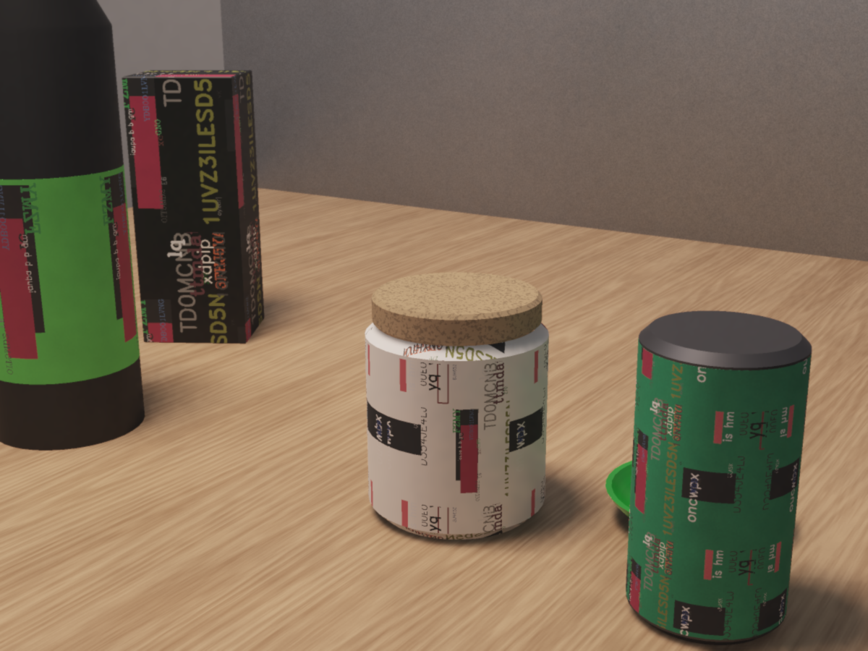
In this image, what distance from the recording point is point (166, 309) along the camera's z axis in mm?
823

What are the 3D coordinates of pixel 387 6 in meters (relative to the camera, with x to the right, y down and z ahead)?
(-0.054, -0.369, 1.296)

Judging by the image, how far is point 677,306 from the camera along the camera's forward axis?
3.019ft

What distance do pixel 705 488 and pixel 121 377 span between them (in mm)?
365

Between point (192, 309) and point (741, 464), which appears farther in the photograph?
point (192, 309)

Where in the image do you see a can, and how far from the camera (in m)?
[715, 474], 0.421 m

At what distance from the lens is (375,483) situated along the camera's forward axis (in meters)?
0.545

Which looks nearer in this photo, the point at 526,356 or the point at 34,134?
the point at 526,356

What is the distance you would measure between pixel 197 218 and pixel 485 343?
0.364m

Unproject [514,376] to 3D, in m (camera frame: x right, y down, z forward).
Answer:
(0.037, 0.023, 0.511)

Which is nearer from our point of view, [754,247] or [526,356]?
[526,356]

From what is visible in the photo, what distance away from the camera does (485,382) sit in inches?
19.89

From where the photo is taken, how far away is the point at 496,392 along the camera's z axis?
0.508 m

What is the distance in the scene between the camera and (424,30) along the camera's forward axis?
127.6cm

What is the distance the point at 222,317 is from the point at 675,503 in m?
0.469

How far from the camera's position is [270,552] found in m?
0.522

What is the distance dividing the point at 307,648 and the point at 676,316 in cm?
20.0

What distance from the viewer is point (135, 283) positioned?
0.998 metres
